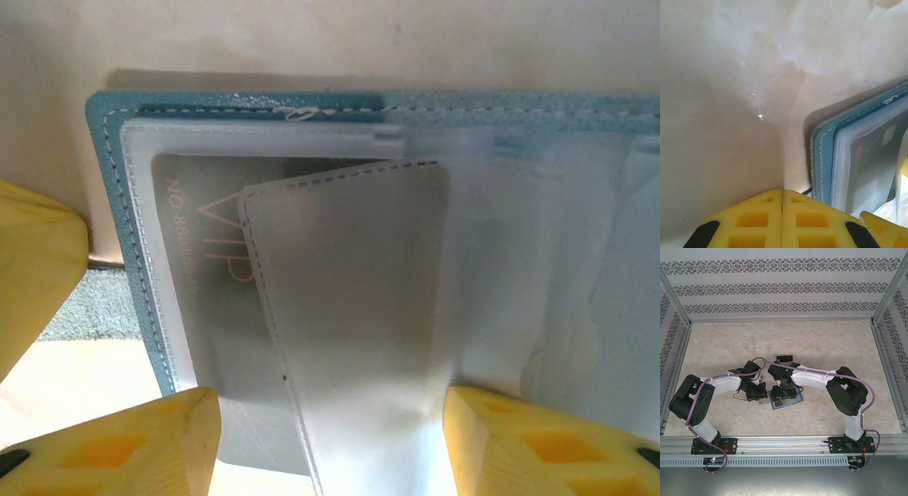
Q1. Can you confirm the jaws are lined up with the grey credit card at (201, 311) to within 0.02 metres? Yes or no?
A1. no

Q2. Estimate how much forward motion is left before the fingertips come level with the grey credit card at (201, 311). Measure in metres.
A2. Along the tool axis, the grey credit card at (201, 311) sits beyond the tool tip by 0.012 metres.

